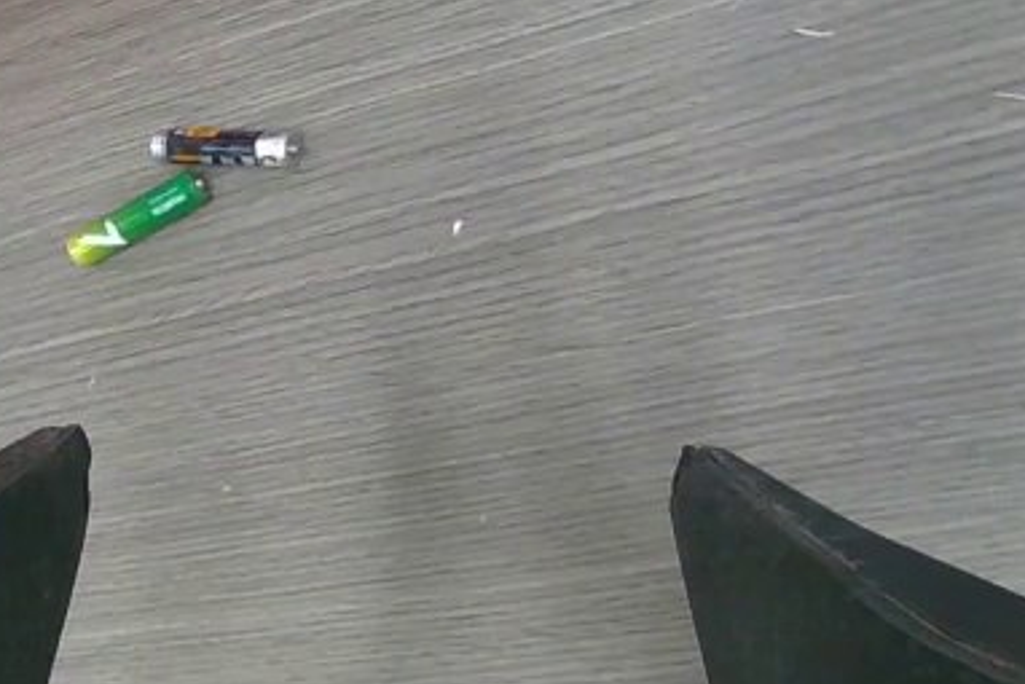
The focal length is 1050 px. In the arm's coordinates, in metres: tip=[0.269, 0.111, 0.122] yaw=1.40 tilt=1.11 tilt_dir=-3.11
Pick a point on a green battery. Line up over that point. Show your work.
Green battery: at (181, 194)
Where the gripper would land: (554, 500)
Error right in the picture: about -0.097 m
Error up in the picture: about 0.083 m
Picture right, in the arm's axes = (cos(yaw), sin(yaw)) = (cos(1.40), sin(1.40)) = (0.170, 0.985)
Picture up, in the arm's axes = (-sin(yaw), cos(yaw)) = (-0.985, 0.170)
Move = error right * picture right + error up * picture up = -0.097 * (0.170, 0.985) + 0.083 * (-0.985, 0.170) = (-0.098, -0.081) m
Goal = tip + move = (0.269, 0.111) + (-0.098, -0.081) = (0.171, 0.030) m
Length of the move = sqrt((-0.098)^2 + (-0.081)^2) = 0.127 m
Lined up before the move (within 0.02 m)? 0.127 >= 0.02, so no
